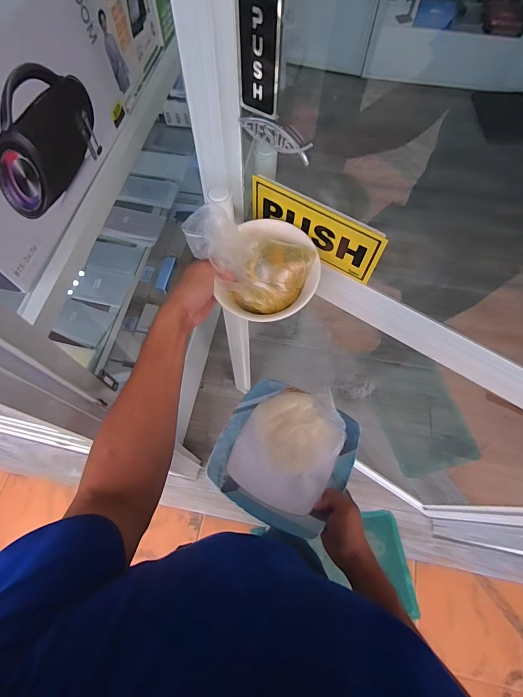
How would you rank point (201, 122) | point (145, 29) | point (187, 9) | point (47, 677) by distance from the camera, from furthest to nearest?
1. point (145, 29)
2. point (201, 122)
3. point (187, 9)
4. point (47, 677)

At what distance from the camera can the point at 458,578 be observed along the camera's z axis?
49.14 inches

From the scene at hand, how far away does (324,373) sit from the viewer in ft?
5.135

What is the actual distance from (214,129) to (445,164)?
6.016ft

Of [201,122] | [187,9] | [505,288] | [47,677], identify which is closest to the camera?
[47,677]

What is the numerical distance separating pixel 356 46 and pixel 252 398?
240.4 cm

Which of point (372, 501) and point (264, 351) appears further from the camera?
point (264, 351)

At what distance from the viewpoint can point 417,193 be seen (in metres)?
1.904

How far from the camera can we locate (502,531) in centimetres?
116.0

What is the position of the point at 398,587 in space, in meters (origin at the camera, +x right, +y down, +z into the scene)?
(0.478, 0.831, 1.258)

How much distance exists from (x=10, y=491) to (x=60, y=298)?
1198mm

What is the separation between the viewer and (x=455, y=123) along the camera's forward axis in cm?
169.1

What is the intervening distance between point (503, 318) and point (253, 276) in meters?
1.575

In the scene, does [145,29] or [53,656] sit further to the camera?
[145,29]

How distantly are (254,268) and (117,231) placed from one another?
1.665 ft

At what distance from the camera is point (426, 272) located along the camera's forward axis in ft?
6.454

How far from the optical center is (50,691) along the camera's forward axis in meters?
0.178

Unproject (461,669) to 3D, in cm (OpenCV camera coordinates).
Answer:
(63.1, 101.5, 115.3)

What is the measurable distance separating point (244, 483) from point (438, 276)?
1.805 meters

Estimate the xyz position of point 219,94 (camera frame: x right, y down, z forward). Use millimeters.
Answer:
(-48, -288, 386)

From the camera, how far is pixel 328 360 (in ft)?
5.123

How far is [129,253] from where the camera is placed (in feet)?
2.738

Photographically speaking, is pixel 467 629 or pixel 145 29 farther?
pixel 467 629
